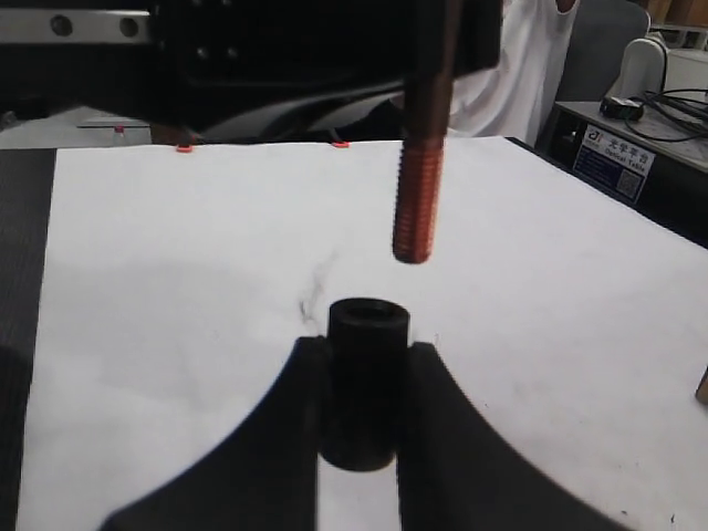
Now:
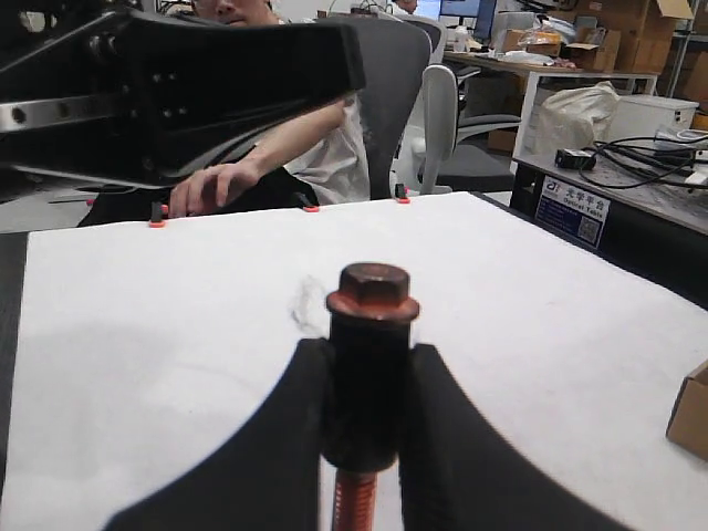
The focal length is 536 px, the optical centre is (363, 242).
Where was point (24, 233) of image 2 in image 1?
[53, 150]
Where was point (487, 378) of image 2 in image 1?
[513, 326]
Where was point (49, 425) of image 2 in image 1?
[74, 338]
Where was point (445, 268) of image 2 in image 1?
[475, 213]
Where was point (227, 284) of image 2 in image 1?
[253, 215]
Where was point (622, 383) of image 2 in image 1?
[652, 340]
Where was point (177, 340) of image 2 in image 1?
[202, 265]
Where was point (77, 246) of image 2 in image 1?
[105, 167]
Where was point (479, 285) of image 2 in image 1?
[510, 233]
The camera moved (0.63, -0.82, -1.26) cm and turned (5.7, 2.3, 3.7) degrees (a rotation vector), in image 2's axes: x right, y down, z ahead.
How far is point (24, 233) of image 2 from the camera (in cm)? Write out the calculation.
In image 1: (53, 150)
Lens distortion: small
With the camera's turn undone = (53, 150) rotated by (-5.7, -2.3, -3.7) degrees = (23, 224)
Parallax in y = 224 - 233 = -9 px, too small to triangulate
Estimated depth ≈ 59.6 cm
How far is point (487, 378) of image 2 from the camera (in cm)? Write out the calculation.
In image 1: (513, 326)
Lens distortion: small
With the camera's turn undone = (513, 326) rotated by (-5.7, -2.3, -3.7) degrees = (500, 371)
Parallax in x = 500 - 487 = 13 px
Pixels from centre = 500 - 363 = 137 px
Depth = (focal length · move right - pixels from centre · move ahead) / parallax = (536 · 0.63 - 137 · (-1.26)) / 13 = (337.68 - (-172.62)) / 13 = 510.3 / 13 = 39.3 cm
